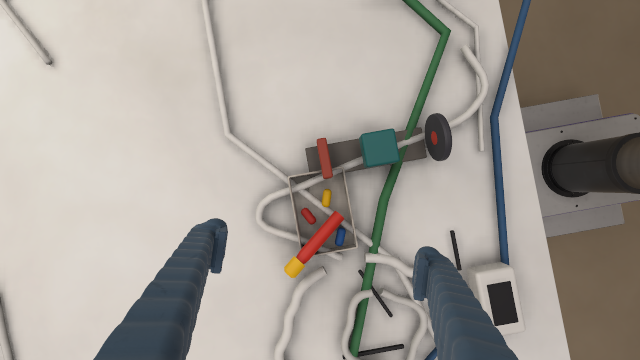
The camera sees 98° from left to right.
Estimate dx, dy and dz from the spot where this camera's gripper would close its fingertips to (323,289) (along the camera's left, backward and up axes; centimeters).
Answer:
(-0.6, -16.3, -10.0)

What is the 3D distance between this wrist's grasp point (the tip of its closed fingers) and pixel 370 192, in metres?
0.195

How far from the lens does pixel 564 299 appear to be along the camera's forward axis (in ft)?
3.875

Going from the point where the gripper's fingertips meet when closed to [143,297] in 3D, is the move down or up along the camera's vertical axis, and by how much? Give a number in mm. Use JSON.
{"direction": "up", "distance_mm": 30}

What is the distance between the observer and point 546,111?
107.0 cm

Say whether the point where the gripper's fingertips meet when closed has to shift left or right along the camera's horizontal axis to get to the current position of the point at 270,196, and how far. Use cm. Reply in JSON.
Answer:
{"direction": "left", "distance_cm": 7.8}

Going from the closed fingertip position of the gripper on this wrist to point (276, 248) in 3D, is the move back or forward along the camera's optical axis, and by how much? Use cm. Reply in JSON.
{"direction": "forward", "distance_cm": 16.6}

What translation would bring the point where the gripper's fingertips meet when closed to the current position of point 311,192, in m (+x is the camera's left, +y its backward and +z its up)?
(0.014, -0.164, 0.058)

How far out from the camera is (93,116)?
0.466 meters

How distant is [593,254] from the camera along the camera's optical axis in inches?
46.64

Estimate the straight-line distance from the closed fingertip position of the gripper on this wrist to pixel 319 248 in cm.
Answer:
15.1

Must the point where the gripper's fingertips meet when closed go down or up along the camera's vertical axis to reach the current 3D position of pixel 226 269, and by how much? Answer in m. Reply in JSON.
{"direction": "down", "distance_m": 0.068}

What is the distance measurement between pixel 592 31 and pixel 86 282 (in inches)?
74.89

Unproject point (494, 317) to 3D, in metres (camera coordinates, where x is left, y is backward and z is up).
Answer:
(-0.259, -0.418, -0.204)

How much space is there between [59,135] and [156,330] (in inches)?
21.48

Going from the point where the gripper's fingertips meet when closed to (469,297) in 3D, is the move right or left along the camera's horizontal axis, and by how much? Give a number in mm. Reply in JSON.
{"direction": "right", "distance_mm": 89}

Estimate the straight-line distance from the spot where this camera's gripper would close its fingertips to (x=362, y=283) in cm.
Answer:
19.2

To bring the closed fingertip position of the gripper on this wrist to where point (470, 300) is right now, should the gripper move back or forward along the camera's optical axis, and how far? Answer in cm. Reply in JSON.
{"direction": "back", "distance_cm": 13.1}

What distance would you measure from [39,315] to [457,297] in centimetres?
63.2

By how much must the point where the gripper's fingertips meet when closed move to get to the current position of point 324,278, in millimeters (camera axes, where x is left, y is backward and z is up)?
(-8, -164, -82)
